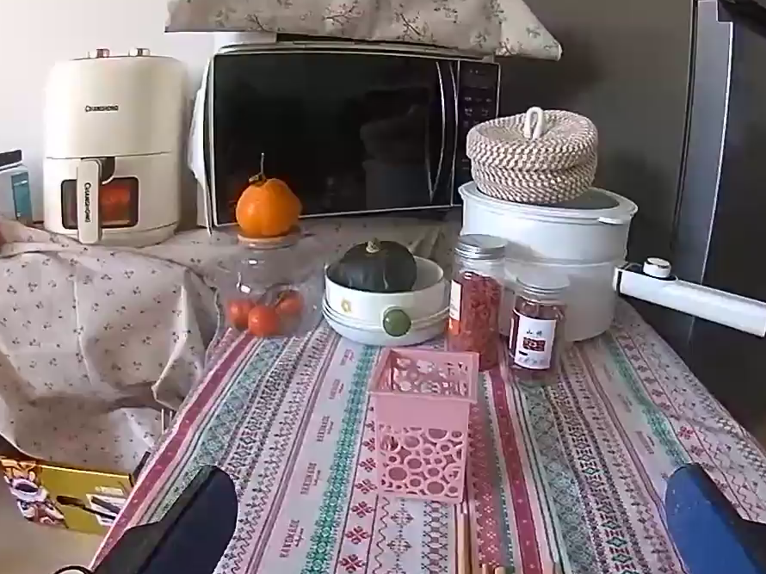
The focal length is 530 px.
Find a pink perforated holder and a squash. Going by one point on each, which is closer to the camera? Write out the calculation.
Pink perforated holder: pixel (423, 393), depth ≈ 37.2 cm
Squash: pixel (375, 265), depth ≈ 64.4 cm
Comparison: 37.2 < 64.4
Closer: pink perforated holder
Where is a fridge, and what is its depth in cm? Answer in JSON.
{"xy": [714, 1], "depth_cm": 59.8}
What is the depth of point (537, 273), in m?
0.574
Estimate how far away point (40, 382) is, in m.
0.611
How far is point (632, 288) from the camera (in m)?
0.648
